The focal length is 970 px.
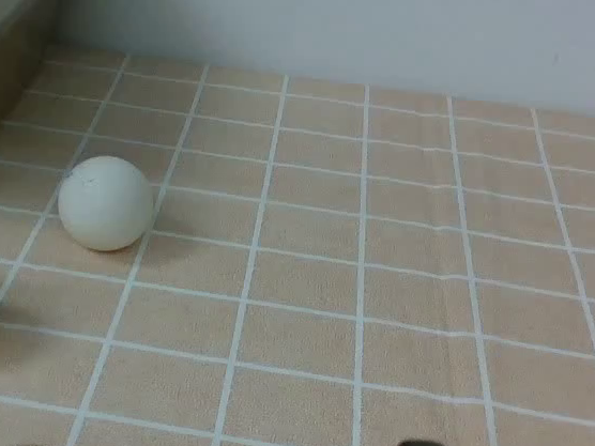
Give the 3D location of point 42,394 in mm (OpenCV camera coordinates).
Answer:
(-90, 60, 333)

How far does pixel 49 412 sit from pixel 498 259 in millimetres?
220

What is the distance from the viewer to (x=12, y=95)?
1.623 ft

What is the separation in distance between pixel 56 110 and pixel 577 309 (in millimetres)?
281

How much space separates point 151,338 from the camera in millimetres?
369

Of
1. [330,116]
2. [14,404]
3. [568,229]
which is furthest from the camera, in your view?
[330,116]

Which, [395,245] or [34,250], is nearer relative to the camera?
[34,250]

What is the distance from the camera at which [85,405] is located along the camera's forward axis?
33.3 centimetres

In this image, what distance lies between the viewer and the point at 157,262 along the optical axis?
41.1cm

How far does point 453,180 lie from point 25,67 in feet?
0.753

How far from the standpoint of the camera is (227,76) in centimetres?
57.8

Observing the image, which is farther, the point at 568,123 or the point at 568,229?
the point at 568,123

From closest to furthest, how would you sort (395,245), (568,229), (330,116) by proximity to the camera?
1. (395,245)
2. (568,229)
3. (330,116)

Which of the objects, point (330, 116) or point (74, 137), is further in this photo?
point (330, 116)

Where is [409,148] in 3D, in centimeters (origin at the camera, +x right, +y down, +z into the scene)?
(5.9, -4.0, 53.2)

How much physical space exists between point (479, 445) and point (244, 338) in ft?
0.313

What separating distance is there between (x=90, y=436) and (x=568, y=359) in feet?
0.631

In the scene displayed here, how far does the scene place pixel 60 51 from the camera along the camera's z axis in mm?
577

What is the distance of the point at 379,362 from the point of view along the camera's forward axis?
0.377m

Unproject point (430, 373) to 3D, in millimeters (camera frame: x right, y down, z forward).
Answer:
(51, 58, 377)

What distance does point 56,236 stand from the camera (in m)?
0.415

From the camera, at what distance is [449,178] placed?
0.510 meters

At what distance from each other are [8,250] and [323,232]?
5.62 inches
